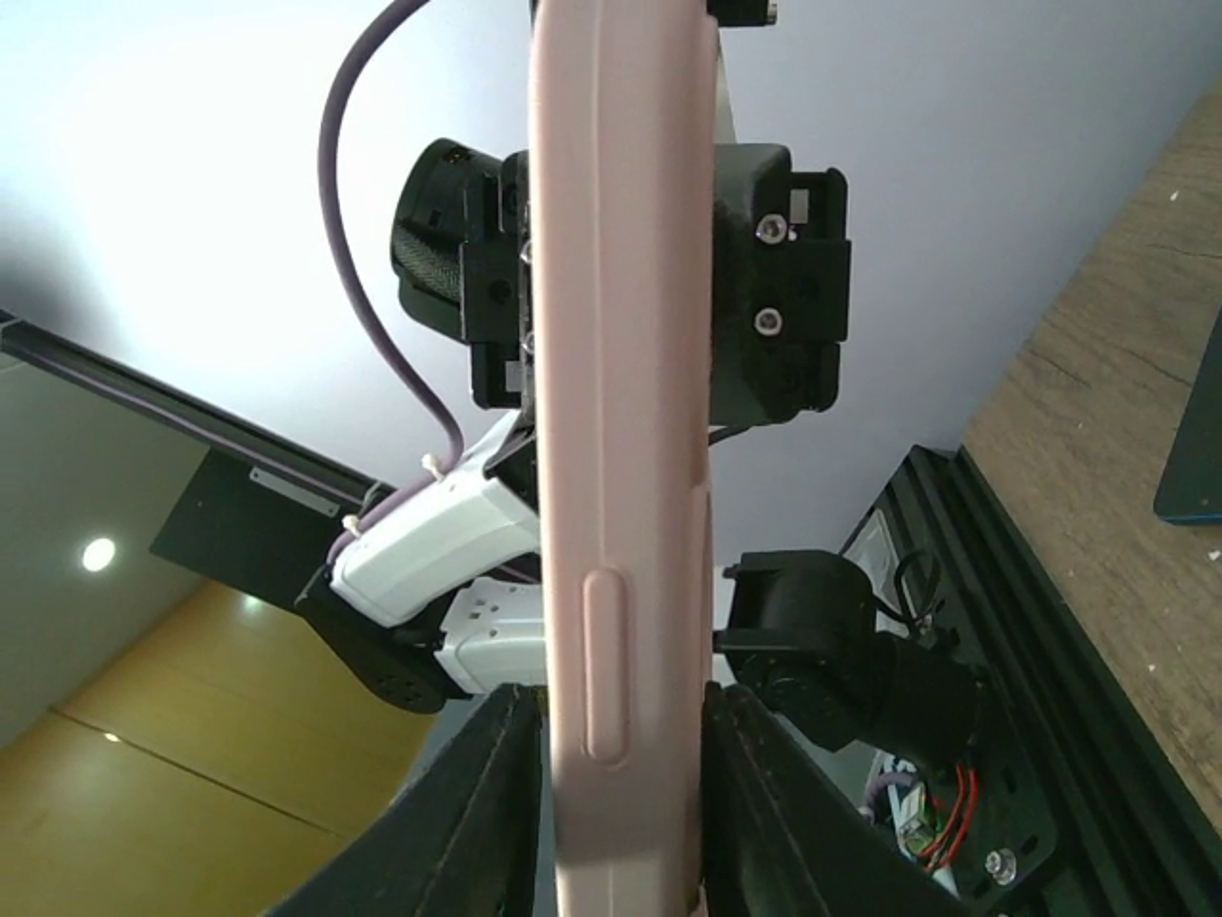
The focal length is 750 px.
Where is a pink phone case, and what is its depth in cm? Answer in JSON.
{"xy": [621, 67], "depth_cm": 5.7}
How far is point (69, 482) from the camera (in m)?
2.57
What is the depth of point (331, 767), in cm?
311.4
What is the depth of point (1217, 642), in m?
0.30
